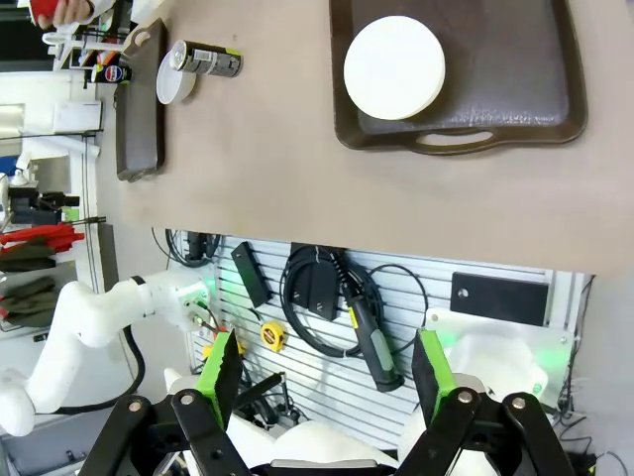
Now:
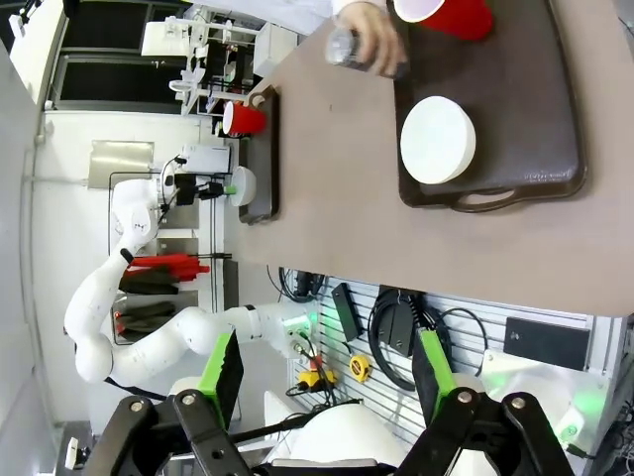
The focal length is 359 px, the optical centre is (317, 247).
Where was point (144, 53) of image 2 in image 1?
[19, 6]
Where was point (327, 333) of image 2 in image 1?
[229, 300]
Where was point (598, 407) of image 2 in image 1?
[562, 361]
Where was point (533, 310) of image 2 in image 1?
[487, 265]
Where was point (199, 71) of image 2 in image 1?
[74, 22]
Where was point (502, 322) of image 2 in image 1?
[446, 278]
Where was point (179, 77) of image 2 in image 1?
[53, 29]
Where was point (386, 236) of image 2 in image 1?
[312, 185]
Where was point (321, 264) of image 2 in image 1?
[227, 224]
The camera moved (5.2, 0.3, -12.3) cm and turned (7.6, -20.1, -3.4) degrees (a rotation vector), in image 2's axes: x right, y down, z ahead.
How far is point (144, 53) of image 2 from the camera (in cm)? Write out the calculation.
Match in image 1: (19, 6)
Lens distortion: too large to triangulate
Estimated depth ≈ 247.1 cm
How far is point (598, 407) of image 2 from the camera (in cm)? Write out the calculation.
Match in image 1: (562, 361)
Lens distortion: too large to triangulate
Estimated depth ≈ 36.9 cm
